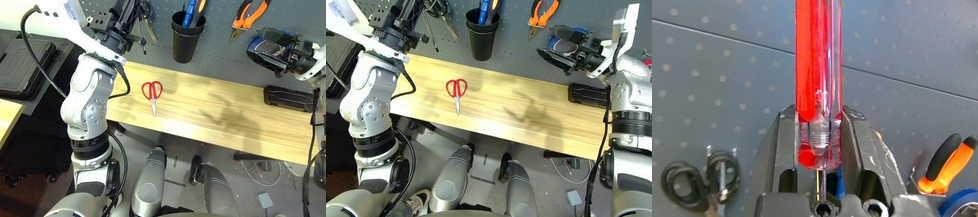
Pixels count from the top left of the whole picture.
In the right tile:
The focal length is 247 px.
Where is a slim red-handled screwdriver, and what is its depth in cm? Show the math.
Pixel: (818, 69)
Edges: (796, 82), (841, 82)
Size in the image = 841 − 796 = 45 px
True size ≈ 2.1 cm
Depth = focal length × true size / size in the image = 247 × 2.1 / 45 = 11.5 cm
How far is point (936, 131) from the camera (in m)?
0.331
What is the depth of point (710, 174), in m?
0.221
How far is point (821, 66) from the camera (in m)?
0.111
